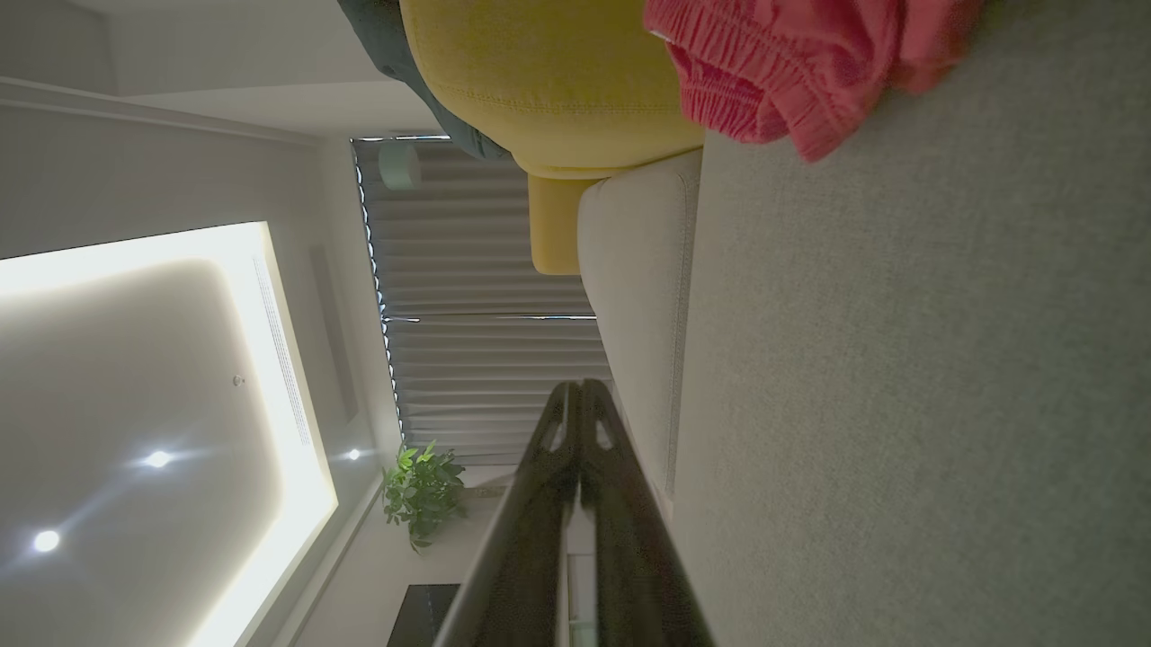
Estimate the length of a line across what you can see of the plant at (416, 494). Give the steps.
Physical span ≈ 74.4 cm
Edge pixels: (386, 519), (455, 463)
Span in pixels = √((455 - 386)² + (519 - 463)²) = 89 px
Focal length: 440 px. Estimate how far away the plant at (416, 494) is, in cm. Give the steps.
Distance = focal length · physical span / span in pixels = 440 · 74.4 / 89 = 367.8 cm
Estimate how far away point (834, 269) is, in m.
0.184
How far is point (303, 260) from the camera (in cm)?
322.9
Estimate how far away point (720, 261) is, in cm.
31.0
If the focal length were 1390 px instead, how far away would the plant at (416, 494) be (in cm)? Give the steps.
Distance = focal length · physical span / span in pixels = 1390 · 74.4 / 89 = 1162.0 cm
